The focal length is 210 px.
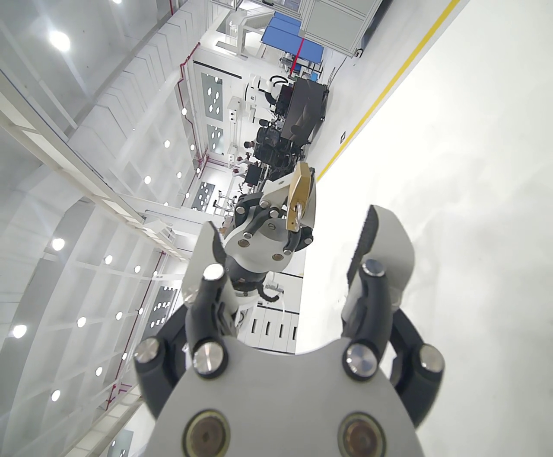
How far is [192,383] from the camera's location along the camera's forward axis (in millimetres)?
63

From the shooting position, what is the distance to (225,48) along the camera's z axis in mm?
6274

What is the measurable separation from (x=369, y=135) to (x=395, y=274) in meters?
0.458

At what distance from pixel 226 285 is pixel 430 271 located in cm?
24.9

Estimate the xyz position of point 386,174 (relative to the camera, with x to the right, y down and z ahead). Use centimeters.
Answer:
(19.6, -7.7, 37.3)

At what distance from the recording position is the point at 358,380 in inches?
2.44

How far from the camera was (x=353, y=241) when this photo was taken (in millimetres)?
432

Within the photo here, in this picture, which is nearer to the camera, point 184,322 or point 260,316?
point 184,322

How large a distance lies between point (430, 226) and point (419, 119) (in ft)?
0.591

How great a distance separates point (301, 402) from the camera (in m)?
0.058

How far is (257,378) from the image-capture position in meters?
0.065

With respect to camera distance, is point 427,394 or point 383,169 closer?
point 427,394

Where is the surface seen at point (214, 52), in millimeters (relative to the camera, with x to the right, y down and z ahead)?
(-1987, -5095, 6182)

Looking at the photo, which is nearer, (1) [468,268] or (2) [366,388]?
(2) [366,388]

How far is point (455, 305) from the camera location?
199 millimetres

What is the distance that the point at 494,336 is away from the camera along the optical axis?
0.516ft

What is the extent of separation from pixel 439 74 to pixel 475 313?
1.081 feet
